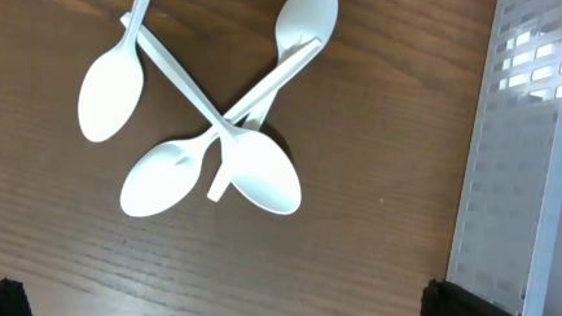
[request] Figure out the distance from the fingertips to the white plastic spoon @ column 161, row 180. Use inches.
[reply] 7in.
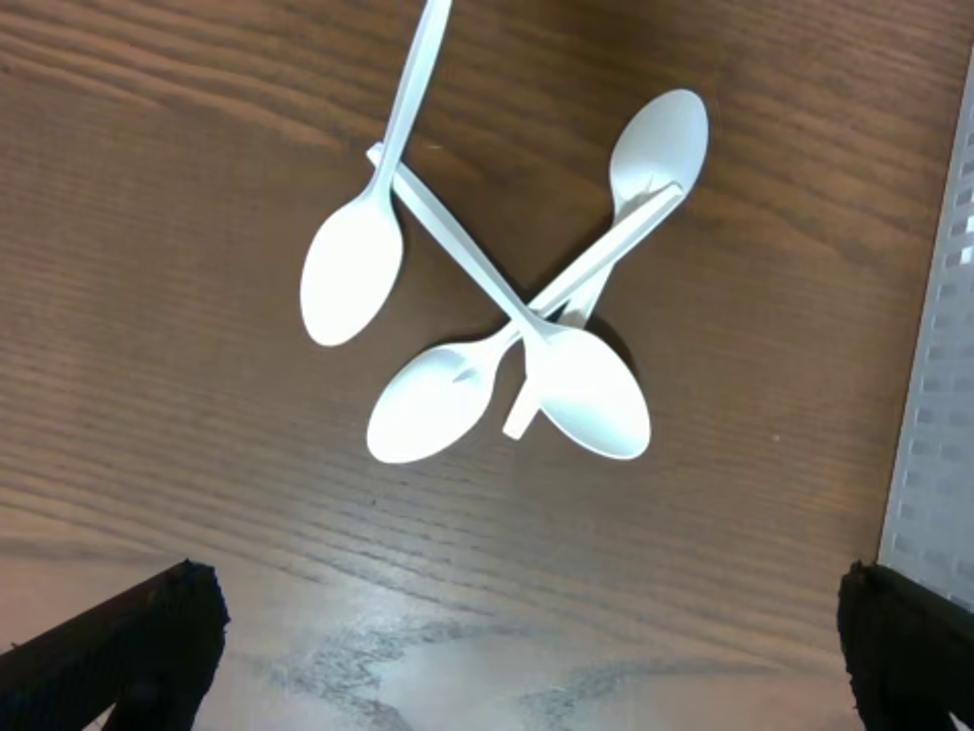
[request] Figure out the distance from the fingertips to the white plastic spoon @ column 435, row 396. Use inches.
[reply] 7in.
